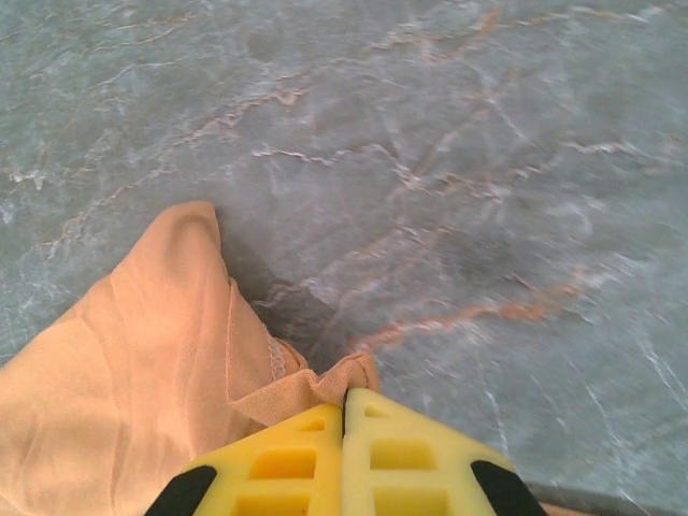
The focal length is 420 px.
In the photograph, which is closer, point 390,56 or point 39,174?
point 390,56

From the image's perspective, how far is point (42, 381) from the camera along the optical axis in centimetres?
17.9

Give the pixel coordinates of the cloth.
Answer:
(129,398)

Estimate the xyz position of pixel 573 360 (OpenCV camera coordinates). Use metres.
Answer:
(0.068, 0.029, 0.122)

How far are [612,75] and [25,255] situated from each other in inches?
9.37

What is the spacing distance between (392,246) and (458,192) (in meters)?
0.027

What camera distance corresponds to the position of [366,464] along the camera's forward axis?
0.202 ft

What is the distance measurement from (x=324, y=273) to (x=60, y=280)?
124 mm

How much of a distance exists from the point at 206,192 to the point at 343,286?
0.211 ft

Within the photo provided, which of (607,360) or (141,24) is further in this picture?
(141,24)

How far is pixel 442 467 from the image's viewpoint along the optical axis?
6.1cm

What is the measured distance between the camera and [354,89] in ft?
0.467

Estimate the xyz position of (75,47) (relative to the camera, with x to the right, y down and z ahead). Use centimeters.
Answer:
(-11.4, -9.2, 18.2)

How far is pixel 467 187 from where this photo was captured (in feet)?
0.430

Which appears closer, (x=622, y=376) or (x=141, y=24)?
(x=622, y=376)

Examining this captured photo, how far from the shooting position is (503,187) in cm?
12.8

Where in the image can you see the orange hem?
(321, 385)

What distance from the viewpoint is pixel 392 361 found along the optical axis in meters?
0.138

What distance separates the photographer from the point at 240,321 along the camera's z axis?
0.145m
